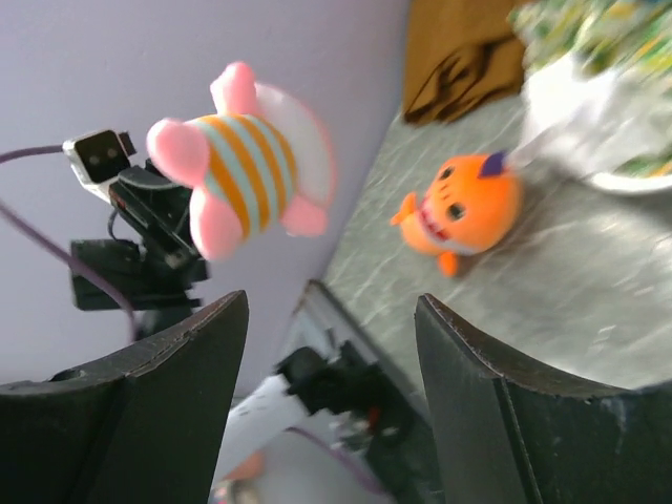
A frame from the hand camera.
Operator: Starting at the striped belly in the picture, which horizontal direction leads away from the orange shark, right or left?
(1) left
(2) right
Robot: (1) left
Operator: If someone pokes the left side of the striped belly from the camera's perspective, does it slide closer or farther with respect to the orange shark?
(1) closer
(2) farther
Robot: (1) closer
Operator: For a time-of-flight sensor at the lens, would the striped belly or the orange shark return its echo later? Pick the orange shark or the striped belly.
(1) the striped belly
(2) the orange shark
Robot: (2) the orange shark
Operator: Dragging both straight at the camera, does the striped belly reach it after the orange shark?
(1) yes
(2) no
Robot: (2) no
